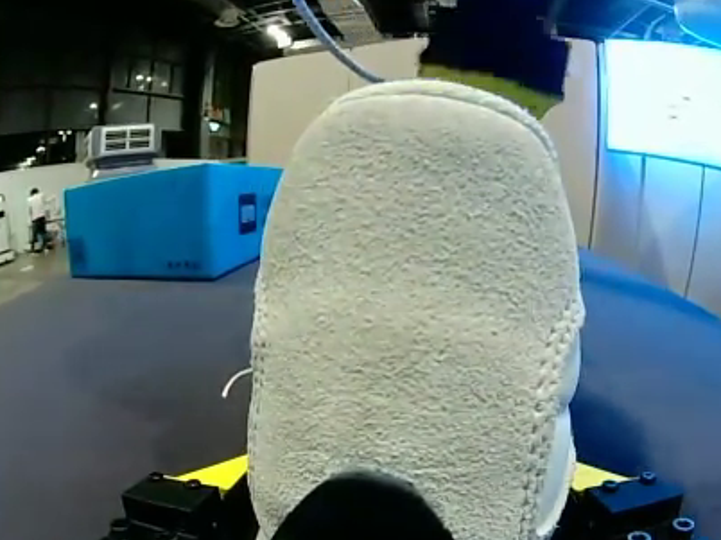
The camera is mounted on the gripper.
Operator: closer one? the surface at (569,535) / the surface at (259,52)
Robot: surface at (569,535)
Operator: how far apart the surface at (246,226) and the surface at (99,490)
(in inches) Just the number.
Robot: 17.3
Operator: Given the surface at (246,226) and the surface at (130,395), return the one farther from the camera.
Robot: surface at (246,226)
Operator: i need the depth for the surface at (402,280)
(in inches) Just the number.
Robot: 2.1
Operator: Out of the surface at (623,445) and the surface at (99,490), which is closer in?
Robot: surface at (99,490)
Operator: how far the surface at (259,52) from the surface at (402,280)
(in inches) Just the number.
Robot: 289.6
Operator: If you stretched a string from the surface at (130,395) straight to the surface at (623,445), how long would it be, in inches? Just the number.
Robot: 10.6
